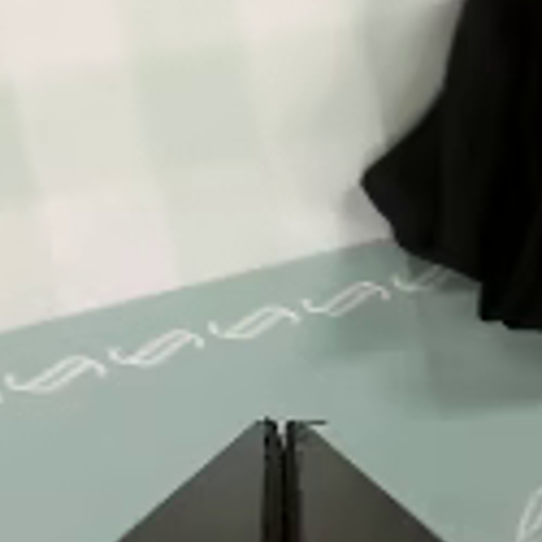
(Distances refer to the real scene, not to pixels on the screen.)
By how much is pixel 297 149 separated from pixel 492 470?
0.142m

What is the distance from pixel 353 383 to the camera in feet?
1.228

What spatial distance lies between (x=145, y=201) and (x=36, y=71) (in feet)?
0.177

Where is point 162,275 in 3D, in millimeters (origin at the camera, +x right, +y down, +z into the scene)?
(-37, 2, 353)

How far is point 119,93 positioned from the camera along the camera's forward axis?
34.6cm

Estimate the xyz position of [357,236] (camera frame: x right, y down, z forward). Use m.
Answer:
(0.031, -0.012, 0.372)

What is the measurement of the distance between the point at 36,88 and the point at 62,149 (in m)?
0.021

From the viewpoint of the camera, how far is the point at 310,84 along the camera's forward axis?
0.363 meters

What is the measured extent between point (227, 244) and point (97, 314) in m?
0.050

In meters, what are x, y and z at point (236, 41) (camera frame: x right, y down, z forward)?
(-0.012, -0.078, 0.355)

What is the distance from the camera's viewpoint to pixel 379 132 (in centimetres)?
37.2

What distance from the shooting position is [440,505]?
38.6 centimetres

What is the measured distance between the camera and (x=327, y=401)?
372 mm

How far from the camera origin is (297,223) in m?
0.365

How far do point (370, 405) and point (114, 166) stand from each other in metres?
0.124

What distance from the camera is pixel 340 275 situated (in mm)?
371

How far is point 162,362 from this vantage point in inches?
13.97

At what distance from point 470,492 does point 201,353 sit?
0.117m
